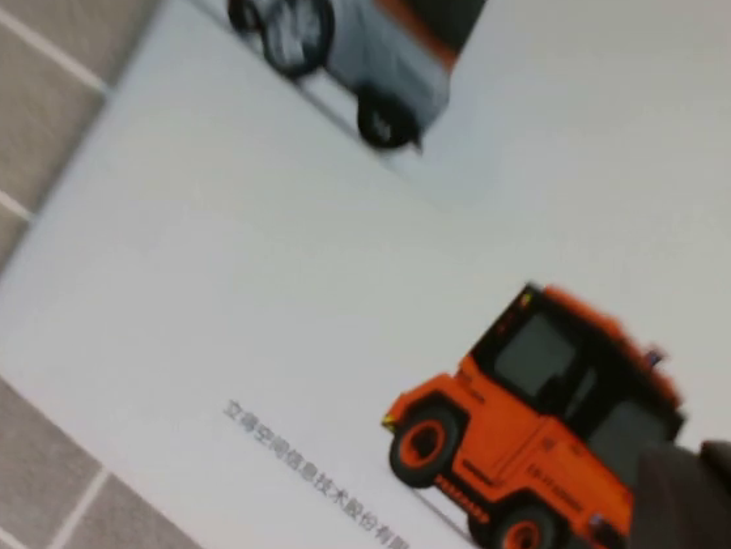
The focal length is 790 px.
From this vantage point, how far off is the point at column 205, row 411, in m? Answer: Maybe 0.218 meters.
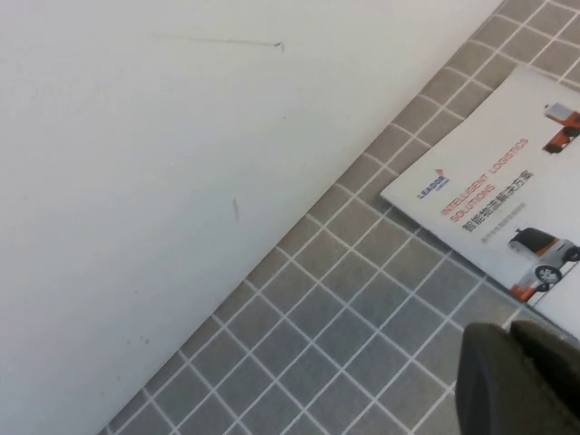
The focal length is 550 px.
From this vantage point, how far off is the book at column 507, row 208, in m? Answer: Maybe 0.543 meters.
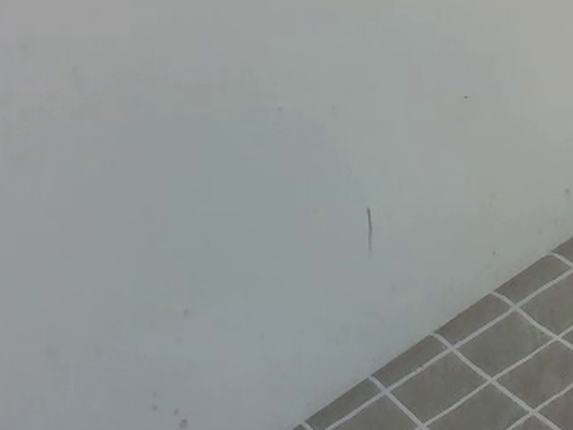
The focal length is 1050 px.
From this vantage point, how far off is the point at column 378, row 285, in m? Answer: Maybe 0.637 meters.
